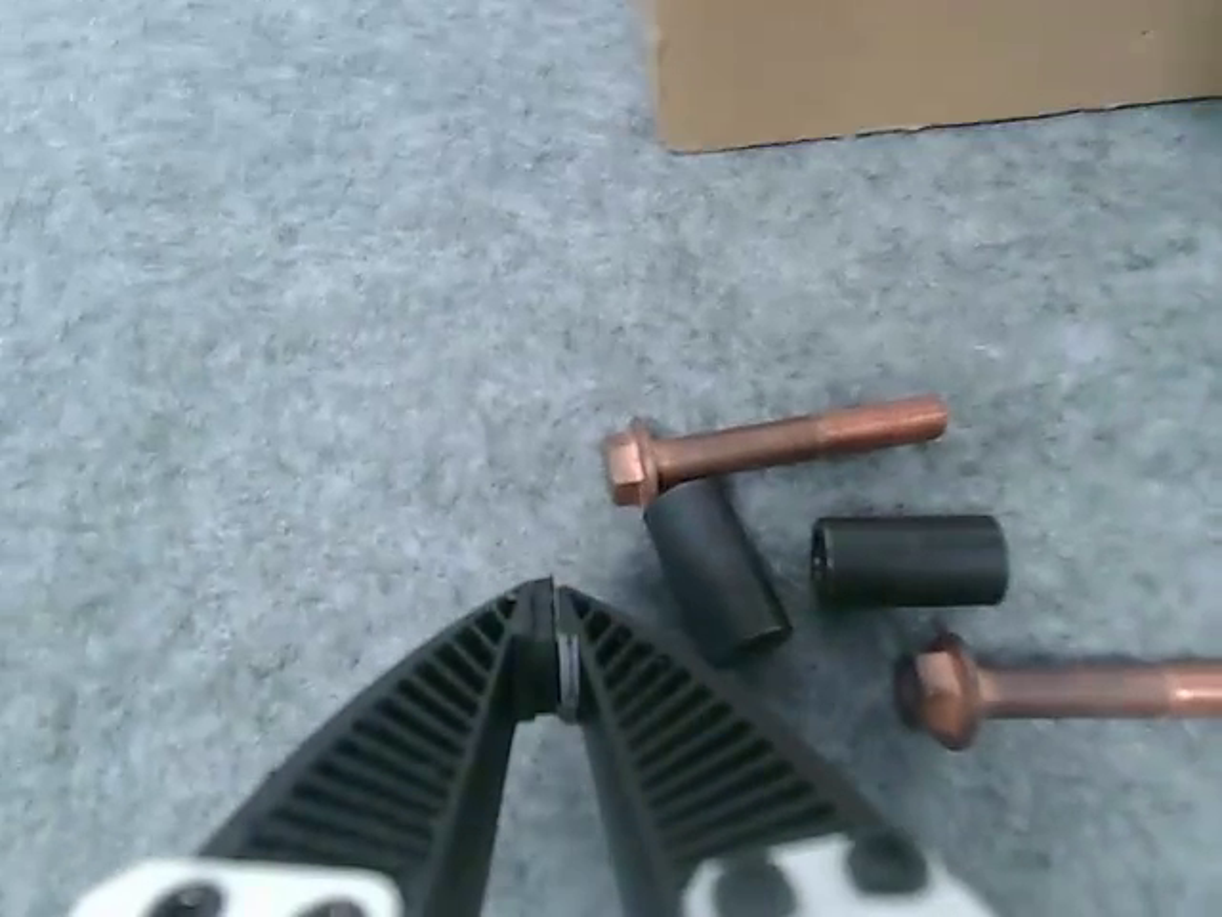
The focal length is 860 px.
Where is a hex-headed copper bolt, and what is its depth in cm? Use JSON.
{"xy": [646, 463], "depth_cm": 17.6}
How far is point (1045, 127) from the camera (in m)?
0.230
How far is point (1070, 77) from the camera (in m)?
0.220
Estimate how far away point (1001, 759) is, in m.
0.162
